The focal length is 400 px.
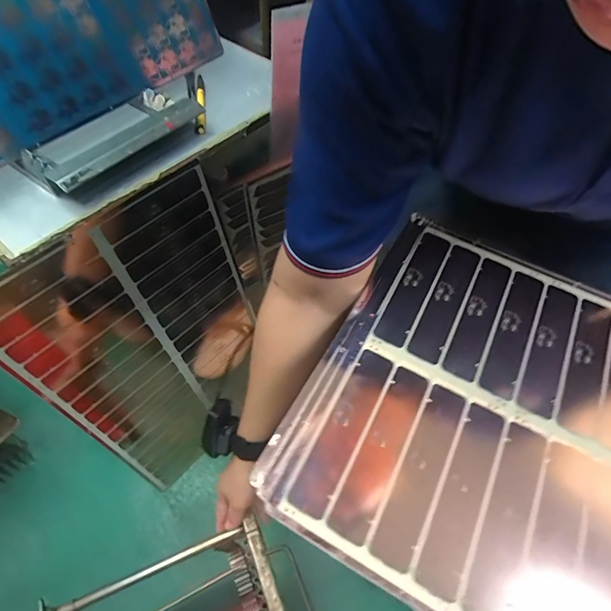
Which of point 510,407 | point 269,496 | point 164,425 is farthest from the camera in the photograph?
point 164,425

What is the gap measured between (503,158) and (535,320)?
164mm

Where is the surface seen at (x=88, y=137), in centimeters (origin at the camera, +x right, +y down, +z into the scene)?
(-27.1, -21.0, 49.5)

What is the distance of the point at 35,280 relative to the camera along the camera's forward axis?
1.328 feet

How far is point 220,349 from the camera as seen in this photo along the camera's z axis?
1.11 m

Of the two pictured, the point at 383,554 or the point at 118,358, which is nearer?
the point at 118,358

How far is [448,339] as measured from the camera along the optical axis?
349 millimetres

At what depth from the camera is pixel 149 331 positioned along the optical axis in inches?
21.73

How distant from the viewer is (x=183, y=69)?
1.828 ft

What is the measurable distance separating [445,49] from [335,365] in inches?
9.02

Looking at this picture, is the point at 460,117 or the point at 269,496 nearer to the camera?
the point at 460,117

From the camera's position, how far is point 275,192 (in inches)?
25.15

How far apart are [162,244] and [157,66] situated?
24.6 cm

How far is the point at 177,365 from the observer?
62.4 centimetres

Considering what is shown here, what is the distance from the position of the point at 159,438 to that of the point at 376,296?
49.3cm

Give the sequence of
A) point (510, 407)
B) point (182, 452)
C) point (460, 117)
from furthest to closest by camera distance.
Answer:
point (182, 452) → point (510, 407) → point (460, 117)

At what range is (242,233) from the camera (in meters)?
0.66

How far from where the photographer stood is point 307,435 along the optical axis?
0.996 ft

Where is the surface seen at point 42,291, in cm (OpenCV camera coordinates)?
(-27.6, -1.5, 41.5)

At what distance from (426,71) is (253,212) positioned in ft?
1.48

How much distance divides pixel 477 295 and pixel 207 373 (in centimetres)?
87.0

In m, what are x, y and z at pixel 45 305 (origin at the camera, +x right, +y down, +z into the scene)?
(-0.279, 0.000, 0.424)
